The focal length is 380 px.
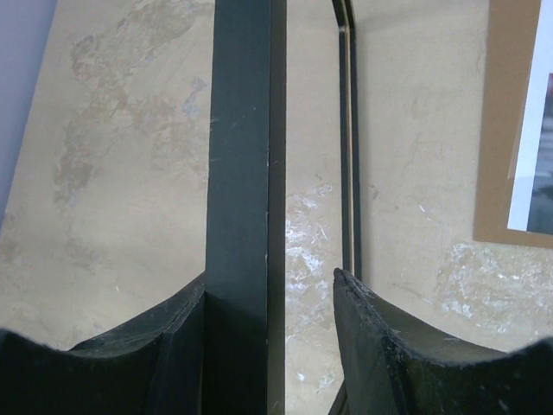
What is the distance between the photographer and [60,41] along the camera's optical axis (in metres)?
0.675

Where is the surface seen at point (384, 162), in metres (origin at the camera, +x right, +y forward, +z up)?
(0.124, 0.433, 0.051)

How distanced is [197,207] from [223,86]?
0.402 metres

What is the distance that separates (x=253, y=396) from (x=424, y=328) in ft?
0.170

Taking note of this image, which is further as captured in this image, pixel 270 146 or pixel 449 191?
pixel 449 191

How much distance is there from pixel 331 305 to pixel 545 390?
411mm

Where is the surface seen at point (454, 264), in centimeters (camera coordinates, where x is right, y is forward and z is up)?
(18.8, 39.0, -6.0)

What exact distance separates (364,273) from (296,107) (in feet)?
0.736

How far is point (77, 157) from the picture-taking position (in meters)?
0.617

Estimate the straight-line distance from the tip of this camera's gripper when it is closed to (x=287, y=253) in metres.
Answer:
0.314

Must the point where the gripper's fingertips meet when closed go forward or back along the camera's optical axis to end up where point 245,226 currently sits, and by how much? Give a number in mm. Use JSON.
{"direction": "back", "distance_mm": 33}

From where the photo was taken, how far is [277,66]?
13.0 cm

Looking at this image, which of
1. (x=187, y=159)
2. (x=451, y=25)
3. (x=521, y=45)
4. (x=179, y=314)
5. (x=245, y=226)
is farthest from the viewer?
(x=187, y=159)

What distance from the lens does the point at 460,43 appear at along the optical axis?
16.54 inches

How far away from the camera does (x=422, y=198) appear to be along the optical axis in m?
0.412

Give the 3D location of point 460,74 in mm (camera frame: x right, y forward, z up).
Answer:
(206, 416, 149)

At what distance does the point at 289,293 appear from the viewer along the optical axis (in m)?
0.452

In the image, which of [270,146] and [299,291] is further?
[299,291]

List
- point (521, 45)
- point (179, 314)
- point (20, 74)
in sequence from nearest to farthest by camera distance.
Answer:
1. point (179, 314)
2. point (521, 45)
3. point (20, 74)

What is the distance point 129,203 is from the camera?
0.562 m

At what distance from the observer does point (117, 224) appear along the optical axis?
565 mm

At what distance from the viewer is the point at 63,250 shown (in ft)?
1.967

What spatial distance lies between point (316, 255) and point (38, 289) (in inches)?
18.46

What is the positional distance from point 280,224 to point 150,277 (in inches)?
17.93

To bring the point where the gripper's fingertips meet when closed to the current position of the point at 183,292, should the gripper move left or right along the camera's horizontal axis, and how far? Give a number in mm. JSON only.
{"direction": "left", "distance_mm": 29}

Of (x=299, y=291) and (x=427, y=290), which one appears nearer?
(x=427, y=290)

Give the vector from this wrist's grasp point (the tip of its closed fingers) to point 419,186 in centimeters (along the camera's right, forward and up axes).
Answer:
(15.8, 26.7, 5.2)
